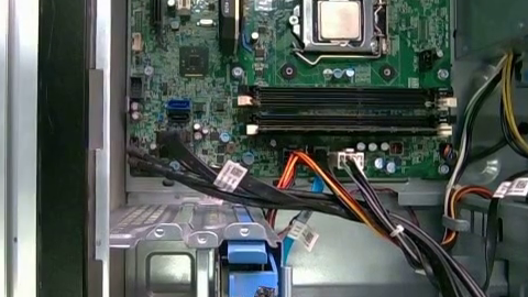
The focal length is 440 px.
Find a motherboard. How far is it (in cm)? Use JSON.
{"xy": [290, 9], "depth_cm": 32.9}
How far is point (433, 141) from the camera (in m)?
0.330
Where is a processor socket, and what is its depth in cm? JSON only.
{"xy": [334, 22], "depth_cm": 32.4}
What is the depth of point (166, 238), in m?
0.183
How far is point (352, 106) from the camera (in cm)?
32.1
